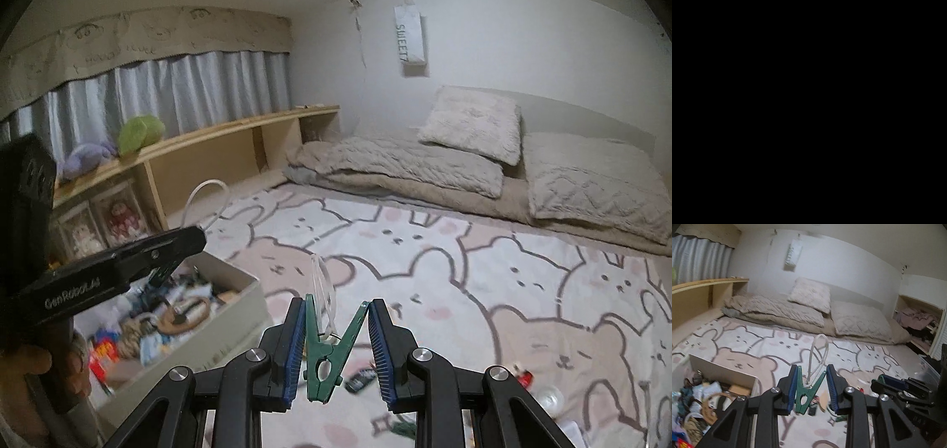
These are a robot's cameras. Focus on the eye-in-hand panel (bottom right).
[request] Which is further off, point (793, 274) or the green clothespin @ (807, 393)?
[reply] Comparing the green clothespin @ (807, 393) and point (793, 274), the more distant object is point (793, 274).
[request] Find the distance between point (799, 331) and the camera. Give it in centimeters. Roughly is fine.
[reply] Along the camera's viewing axis, point (799, 331) is 85 cm out.
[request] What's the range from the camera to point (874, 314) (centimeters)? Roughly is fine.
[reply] Point (874, 314) has a depth from the camera of 108 cm.
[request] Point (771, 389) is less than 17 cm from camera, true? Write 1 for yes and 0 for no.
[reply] 1
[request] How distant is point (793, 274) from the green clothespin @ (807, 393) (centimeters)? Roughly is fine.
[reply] The direct distance between the green clothespin @ (807, 393) and point (793, 274) works out to 123 cm.
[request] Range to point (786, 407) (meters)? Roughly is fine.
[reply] The range from the camera to point (786, 407) is 0.07 m.
